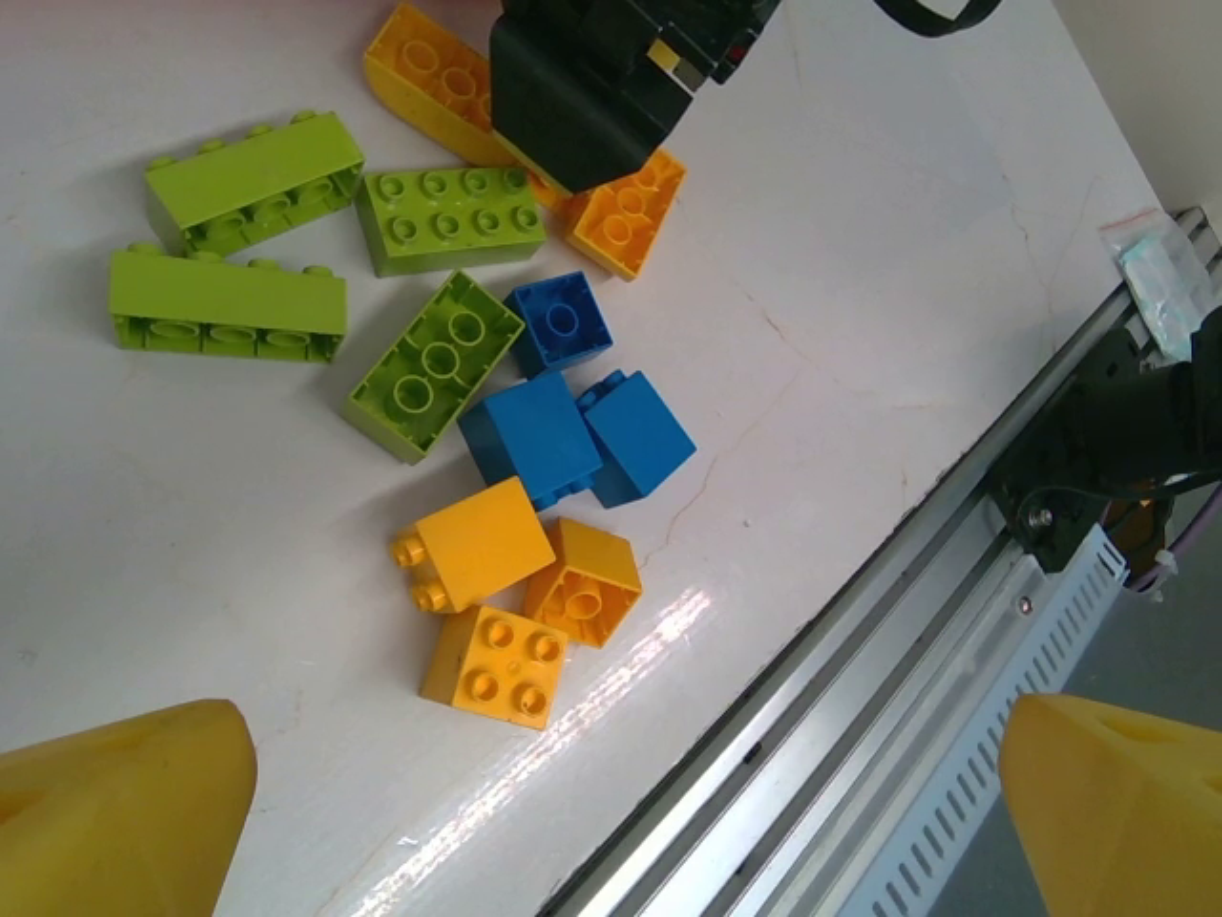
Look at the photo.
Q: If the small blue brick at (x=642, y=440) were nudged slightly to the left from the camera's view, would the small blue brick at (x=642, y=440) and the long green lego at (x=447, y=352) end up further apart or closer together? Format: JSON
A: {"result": "closer together"}
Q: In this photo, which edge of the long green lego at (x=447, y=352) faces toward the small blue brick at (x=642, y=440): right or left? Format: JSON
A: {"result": "right"}
